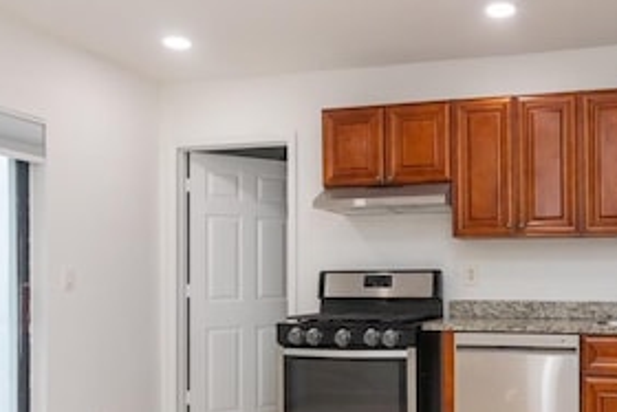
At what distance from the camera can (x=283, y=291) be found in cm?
502

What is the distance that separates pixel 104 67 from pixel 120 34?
518 millimetres

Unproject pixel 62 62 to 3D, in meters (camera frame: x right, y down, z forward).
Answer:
(-1.27, -0.74, 3.99)

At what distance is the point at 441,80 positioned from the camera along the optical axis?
3.94 m

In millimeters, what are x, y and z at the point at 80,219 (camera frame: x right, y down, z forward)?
(-1229, 98, 4028)

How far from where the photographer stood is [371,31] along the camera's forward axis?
11.6 ft

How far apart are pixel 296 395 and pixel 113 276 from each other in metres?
1.43

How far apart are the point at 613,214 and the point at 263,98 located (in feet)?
7.64

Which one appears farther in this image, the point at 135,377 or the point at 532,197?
the point at 135,377

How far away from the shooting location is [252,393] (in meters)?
4.78

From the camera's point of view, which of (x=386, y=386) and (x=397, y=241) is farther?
(x=397, y=241)

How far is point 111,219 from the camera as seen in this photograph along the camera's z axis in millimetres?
4258

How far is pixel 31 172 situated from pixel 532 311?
281 centimetres

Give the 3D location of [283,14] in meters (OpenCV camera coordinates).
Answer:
(-0.09, -0.91, 3.40)

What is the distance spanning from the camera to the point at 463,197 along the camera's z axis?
138 inches

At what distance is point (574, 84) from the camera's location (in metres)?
3.60

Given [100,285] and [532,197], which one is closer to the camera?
[532,197]

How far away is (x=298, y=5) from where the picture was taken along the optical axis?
3.28 meters

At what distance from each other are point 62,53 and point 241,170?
1.35m

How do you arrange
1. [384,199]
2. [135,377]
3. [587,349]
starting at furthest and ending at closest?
[135,377] > [384,199] > [587,349]

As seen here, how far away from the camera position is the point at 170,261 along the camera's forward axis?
4.63 meters

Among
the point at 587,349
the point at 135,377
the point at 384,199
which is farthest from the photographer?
the point at 135,377

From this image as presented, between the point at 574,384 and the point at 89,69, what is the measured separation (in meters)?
3.19
